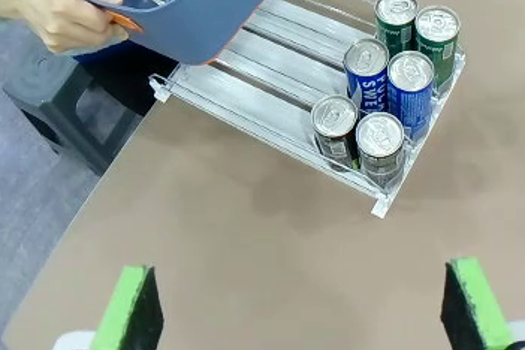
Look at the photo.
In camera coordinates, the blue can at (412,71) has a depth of 22.8 inches.
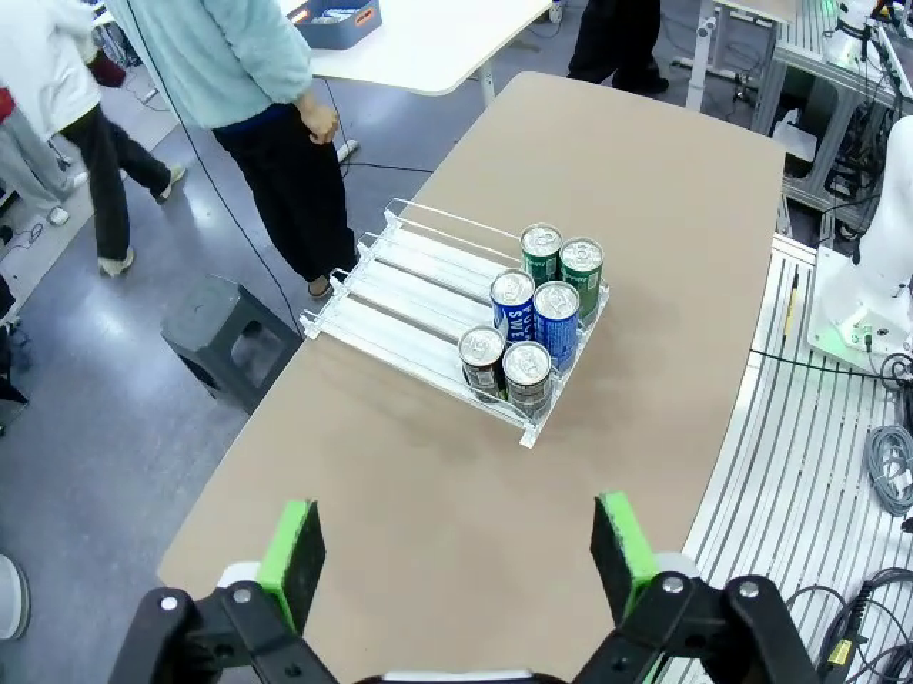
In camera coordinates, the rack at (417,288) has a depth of 30.1 inches.
